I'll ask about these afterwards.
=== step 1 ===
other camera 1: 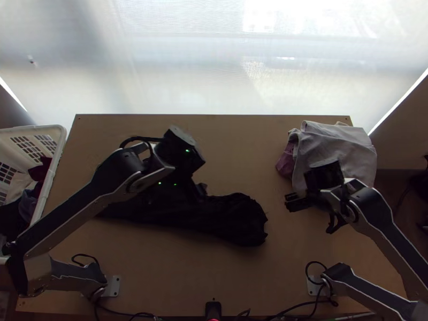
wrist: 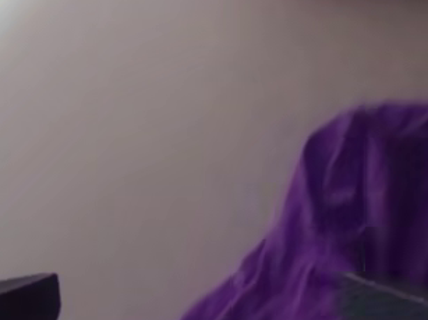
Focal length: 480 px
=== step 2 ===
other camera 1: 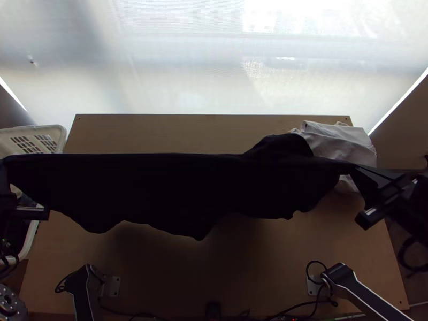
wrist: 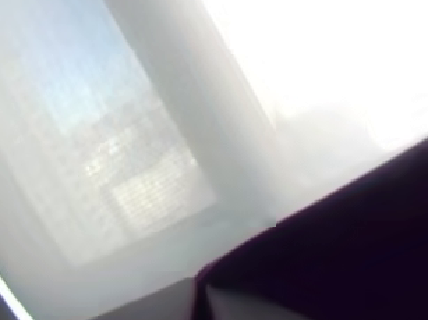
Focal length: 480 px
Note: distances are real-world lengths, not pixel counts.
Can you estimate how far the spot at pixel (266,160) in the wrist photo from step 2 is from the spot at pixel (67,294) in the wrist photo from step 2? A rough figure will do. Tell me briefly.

About 48 cm.

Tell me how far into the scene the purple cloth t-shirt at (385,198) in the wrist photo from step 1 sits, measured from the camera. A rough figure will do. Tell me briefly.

Looks like 30 cm.

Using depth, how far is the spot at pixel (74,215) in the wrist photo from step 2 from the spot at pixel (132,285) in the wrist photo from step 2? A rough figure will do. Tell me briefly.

Around 17 cm, point to point.

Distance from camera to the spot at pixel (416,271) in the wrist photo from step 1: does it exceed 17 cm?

yes

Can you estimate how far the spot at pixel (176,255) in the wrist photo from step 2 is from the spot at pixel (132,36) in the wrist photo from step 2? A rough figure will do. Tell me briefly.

That's roughly 39 cm.

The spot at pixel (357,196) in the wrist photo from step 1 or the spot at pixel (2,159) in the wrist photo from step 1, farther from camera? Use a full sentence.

It would be the spot at pixel (2,159) in the wrist photo from step 1.

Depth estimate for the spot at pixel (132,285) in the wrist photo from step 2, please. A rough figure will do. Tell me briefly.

I'd estimate 88 cm.

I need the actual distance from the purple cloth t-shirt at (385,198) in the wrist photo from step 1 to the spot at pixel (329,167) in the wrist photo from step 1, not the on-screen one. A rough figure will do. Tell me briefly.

Looks like 5 cm.

